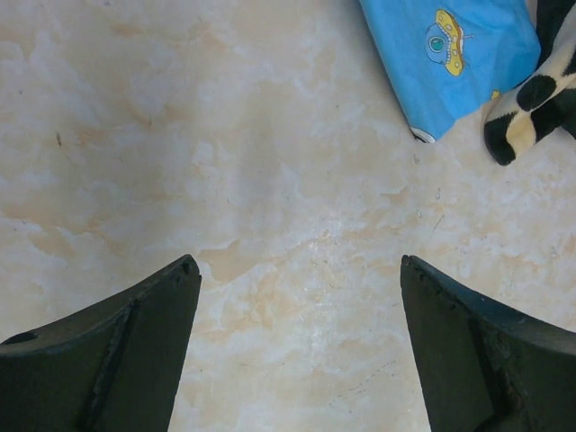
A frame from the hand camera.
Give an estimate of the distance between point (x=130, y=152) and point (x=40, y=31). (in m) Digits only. 0.087
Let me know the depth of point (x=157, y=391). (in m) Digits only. 0.106
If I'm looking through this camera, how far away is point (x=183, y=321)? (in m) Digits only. 0.131
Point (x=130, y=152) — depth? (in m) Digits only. 0.259
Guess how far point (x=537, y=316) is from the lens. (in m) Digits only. 0.382
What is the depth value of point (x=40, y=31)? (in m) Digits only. 0.239
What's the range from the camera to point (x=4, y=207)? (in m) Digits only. 0.240
